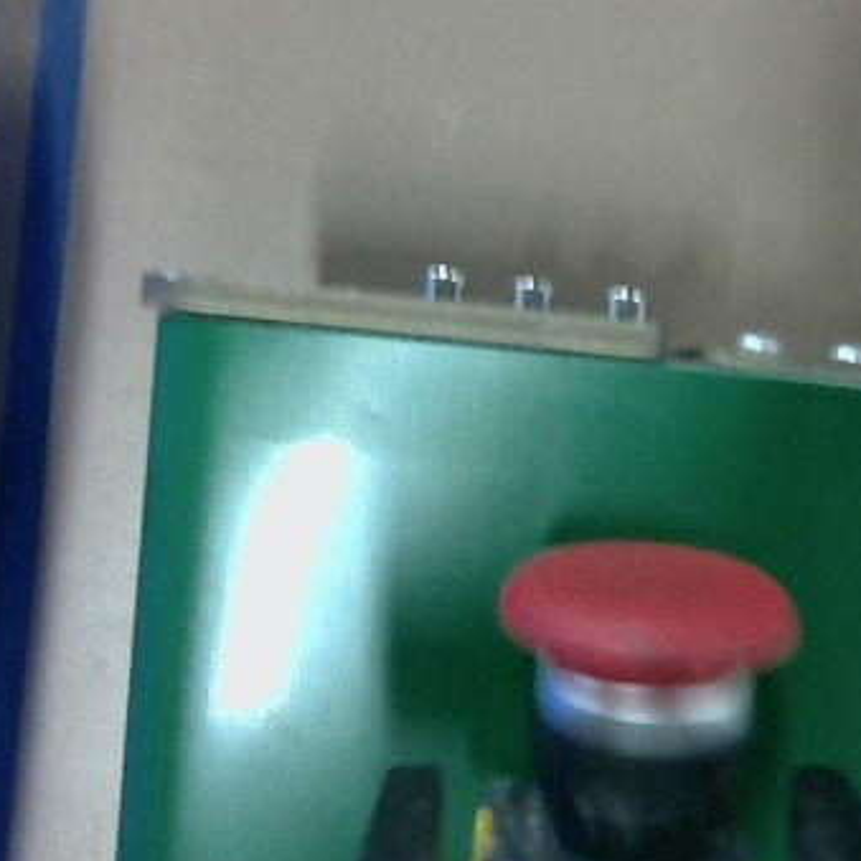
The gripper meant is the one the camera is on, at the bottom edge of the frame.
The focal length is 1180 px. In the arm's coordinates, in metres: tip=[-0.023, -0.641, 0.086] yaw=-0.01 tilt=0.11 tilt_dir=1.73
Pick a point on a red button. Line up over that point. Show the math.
Red button: at (646, 613)
Spot straight below the gripper: (631, 830)
Gap right in the picture ≈ 0.003 m
Gap up in the picture ≈ 0.029 m
Picture right, in the arm's axes = (cos(yaw), sin(yaw)) = (cos(-0.01), sin(-0.01)) = (1.000, -0.010)
Picture up, in the arm's axes = (-sin(yaw), cos(yaw)) = (0.010, 1.000)
Move = gap right · picture right + gap up · picture up = 0.003 · (1.000, -0.010) + 0.029 · (0.010, 1.000) = (0.003, 0.029) m
New position = tip + move = (-0.023, -0.641) + (0.003, 0.029) = (-0.020, -0.612) m
Length of the move = √(0.003² + 0.029²) = 0.029 m
Already lined up (within 0.02 m)? 0.029 ≥ 0.02, so no
